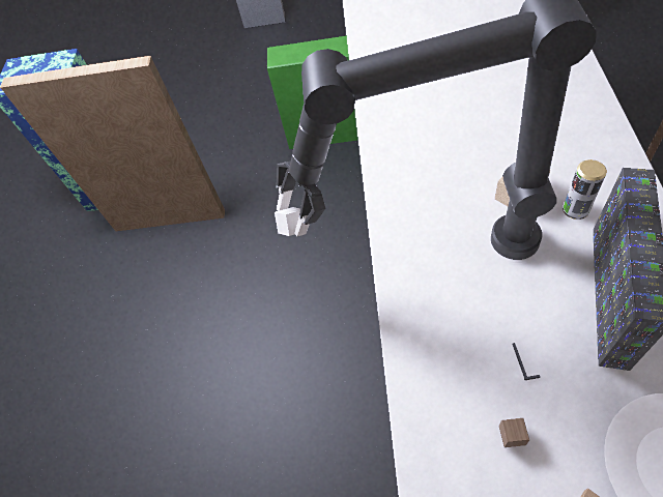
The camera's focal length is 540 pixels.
The can @ (584, 188) appears at a camera distance of 1.05 metres.
Pixel (427, 94) is at a depth of 1.40 metres.
By my estimate, the block @ (287, 221) is 0.98 metres from the camera.
Seen from the camera, the cube @ (514, 432) lies at a depth of 0.89 metres.
Of pixel (192, 213) and pixel (139, 431), nearest the camera position is pixel (139, 431).
